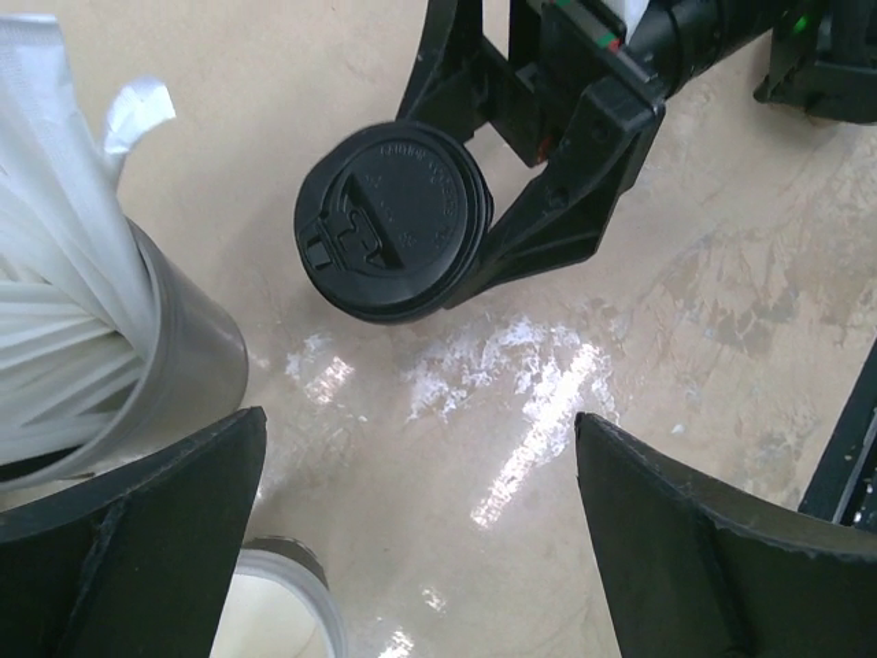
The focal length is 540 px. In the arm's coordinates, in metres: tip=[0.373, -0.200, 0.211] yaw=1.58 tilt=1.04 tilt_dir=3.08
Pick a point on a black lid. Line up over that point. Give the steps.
Black lid: pixel (393, 209)
Spot straight below the gripper: (390, 432)
Offset right in the image: about -0.006 m
Offset up in the image: about 0.090 m
Image right, in the arm's axes = (cos(yaw), sin(yaw)) = (cos(1.58), sin(1.58)) = (-0.009, 1.000)
Image up, in the arm's axes = (-sin(yaw), cos(yaw)) = (-1.000, -0.009)
Move = offset right * image right + offset up * image up = -0.006 * (-0.009, 1.000) + 0.090 * (-1.000, -0.009) = (-0.090, -0.007) m
Target = tip + move = (0.373, -0.200) + (-0.090, -0.007) = (0.283, -0.207) m
Length of the move = sqrt((-0.090)^2 + (-0.007)^2) = 0.090 m
Already lined up (within 0.02 m)? 0.090 >= 0.02, so no
